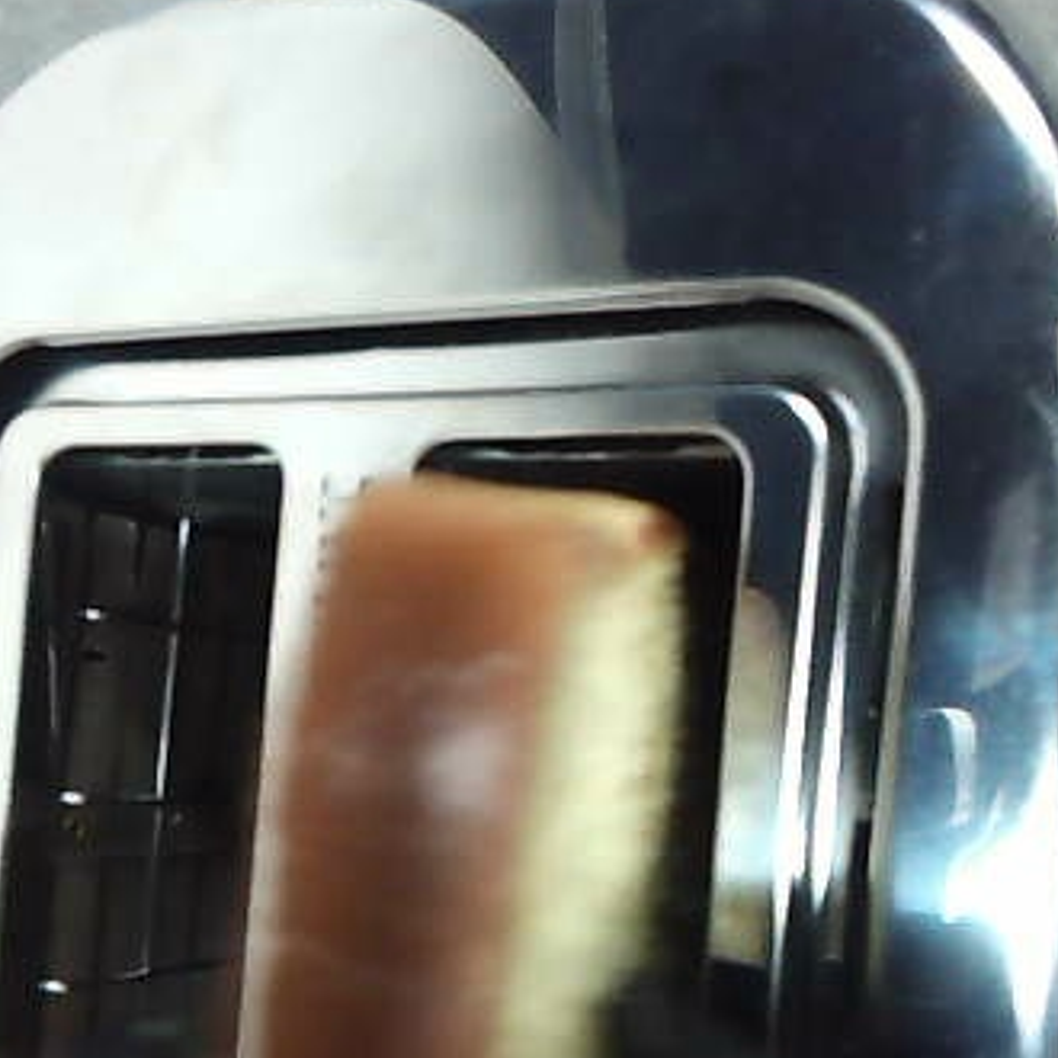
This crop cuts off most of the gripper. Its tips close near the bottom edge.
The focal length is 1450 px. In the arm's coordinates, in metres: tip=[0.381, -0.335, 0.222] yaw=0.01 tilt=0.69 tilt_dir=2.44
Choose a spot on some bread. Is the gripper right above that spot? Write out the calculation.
Bread: pixel (463, 921)
Spot straight below the gripper: (405, 1023)
Error right in the image ≈ 0.006 m
Error up in the image ≈ 0.009 m
Image right, in the arm's axes = (cos(yaw), sin(yaw)) = (cos(0.01), sin(0.01)) = (1.000, 0.010)
Image up, in the arm's axes = (-sin(yaw), cos(yaw)) = (-0.010, 1.000)
Move = error right · image right + error up · image up = 0.006 · (1.000, 0.010) + 0.009 · (-0.010, 1.000) = (0.006, 0.009) m
Goal = tip + move = (0.381, -0.335) + (0.006, 0.009) = (0.387, -0.326) m
Length of the move = √(0.006² + 0.009²) = 0.011 m
Lined up (within 0.02 m)? 0.011 < 0.02, so yes
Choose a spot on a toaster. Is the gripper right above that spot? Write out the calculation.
Toaster: pixel (1021, 601)
Spot straight below the gripper: (405, 1023)
Error right in the image ≈ 0.049 m
Error up in the image ≈ 0.038 m
Image right, in the arm's axes = (cos(yaw), sin(yaw)) = (cos(0.01), sin(0.01)) = (1.000, 0.010)
Image up, in the arm's axes = (-sin(yaw), cos(yaw)) = (-0.010, 1.000)
Move = error right · image right + error up · image up = 0.049 · (1.000, 0.010) + 0.038 · (-0.010, 1.000) = (0.049, 0.038) m
Goal = tip + move = (0.381, -0.335) + (0.049, 0.038) = (0.430, -0.297) m
Length of the move = √(0.049² + 0.038²) = 0.062 m
Lined up (within 0.02 m)? 0.062 ≥ 0.02, so no
